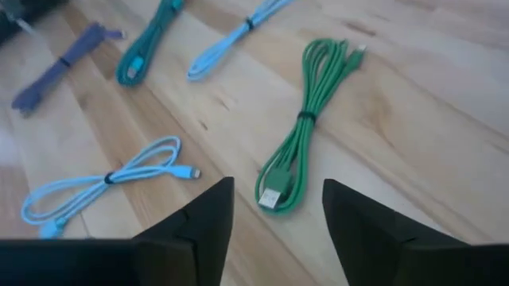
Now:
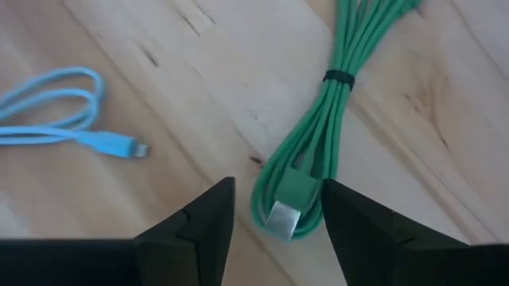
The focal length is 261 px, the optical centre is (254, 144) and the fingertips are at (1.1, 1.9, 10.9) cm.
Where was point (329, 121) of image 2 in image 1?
[300, 140]
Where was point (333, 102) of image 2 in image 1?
[301, 129]
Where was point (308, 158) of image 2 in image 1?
[288, 163]
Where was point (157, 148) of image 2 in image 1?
[206, 174]
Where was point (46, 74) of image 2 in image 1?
[154, 141]
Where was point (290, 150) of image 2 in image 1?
[276, 159]
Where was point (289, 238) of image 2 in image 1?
[276, 210]
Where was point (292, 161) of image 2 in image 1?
[276, 164]
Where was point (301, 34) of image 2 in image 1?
[284, 98]
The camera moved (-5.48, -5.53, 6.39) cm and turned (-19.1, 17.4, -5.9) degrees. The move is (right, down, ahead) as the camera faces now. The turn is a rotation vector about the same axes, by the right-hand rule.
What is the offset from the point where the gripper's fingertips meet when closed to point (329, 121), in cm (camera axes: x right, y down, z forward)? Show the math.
Match in image 1: (300, 140)
Lens distortion: small
Corrected for the turn = (300, 140) rotated by (19.1, -17.4, 5.9) degrees = (225, 50)
Shift in x = 225 - 329 = -104 px
Pixels from centre = 225 - 254 = -29 px
Depth = (focal length · move right - pixels from centre · move ahead) / shift = (261 · (-5.48) - (-29) · 6.39) / (-104) = (-1430.28 - (-185.31)) / (-104) = -1244.97 / (-104) = 12.0 cm
Right of the camera = (x - centre x) · depth / focal length = (329 - 254) · 12.0 / 261 = 3.4 cm
Down from the camera = (y - centre y) · depth / focal length = (121 - 144) · 12.0 / 261 = -1.1 cm
From the fingertips = (right, down, depth) - fingertips = (3.4, -1.1, 12.0) - (1.1, 1.9, 10.9) = (2.3, -3.0, 1.1) cm
Between the fingers? no
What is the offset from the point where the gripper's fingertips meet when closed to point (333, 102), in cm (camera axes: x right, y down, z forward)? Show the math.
Match in image 1: (301, 129)
Lens distortion: small
Corrected for the turn = (301, 129) rotated by (19.1, -17.4, 5.9) degrees = (227, 38)
Shift in x = 227 - 333 = -106 px
Pixels from centre = 227 - 254 = -27 px
Depth = (focal length · move right - pixels from centre · move ahead) / shift = (261 · (-5.48) - (-27) · 6.39) / (-106) = (-1430.28 - (-172.53)) / (-106) = -1257.75 / (-106) = 11.9 cm
Right of the camera = (x - centre x) · depth / focal length = (333 - 254) · 11.9 / 261 = 3.6 cm
Down from the camera = (y - centre y) · depth / focal length = (102 - 144) · 11.9 / 261 = -1.9 cm
From the fingertips = (right, down, depth) - fingertips = (3.6, -1.9, 11.9) - (1.1, 1.9, 10.9) = (2.5, -3.8, 1.0) cm
Between the fingers? no
